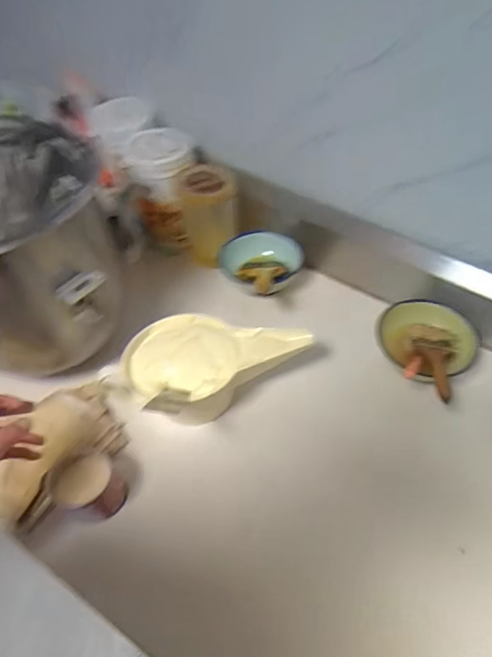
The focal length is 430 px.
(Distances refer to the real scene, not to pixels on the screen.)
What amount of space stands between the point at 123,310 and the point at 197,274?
0.187 m

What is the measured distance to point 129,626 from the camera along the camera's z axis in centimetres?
52.4

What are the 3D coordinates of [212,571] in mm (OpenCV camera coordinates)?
(-51, 357, 580)

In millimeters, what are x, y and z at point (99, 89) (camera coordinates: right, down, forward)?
(-292, -472, 1089)

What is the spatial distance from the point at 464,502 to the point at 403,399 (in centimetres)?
20.1

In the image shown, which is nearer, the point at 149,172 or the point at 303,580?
the point at 303,580

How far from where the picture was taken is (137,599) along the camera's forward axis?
1.825 ft

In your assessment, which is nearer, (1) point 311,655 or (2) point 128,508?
(1) point 311,655

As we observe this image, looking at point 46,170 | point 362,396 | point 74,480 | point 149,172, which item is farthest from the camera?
point 149,172

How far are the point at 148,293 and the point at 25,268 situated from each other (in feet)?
0.993

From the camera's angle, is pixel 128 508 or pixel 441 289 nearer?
pixel 128 508

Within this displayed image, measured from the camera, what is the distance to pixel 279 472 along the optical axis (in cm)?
66.4

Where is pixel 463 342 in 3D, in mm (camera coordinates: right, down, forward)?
(372, 27, 702)

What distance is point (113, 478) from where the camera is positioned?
62.3cm

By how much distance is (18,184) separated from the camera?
0.849 m

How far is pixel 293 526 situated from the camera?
61.1 cm

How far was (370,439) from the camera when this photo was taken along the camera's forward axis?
678mm

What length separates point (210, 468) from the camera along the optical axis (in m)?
0.674

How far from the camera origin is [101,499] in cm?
58.9

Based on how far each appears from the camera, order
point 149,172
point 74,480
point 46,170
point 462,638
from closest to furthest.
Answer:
point 462,638, point 74,480, point 46,170, point 149,172

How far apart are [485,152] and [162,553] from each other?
76.6 cm

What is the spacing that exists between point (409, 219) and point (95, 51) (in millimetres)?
694

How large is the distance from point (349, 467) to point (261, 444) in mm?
150
